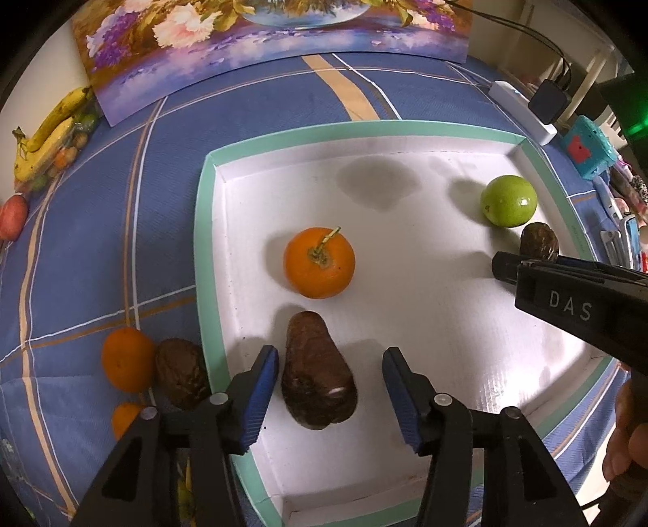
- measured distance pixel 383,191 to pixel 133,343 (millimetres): 178
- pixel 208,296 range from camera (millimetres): 110
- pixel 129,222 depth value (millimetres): 146
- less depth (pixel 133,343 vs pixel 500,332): pixel 133,343
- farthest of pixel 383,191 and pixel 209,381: pixel 383,191
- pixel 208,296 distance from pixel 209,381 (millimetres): 40
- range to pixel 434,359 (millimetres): 125
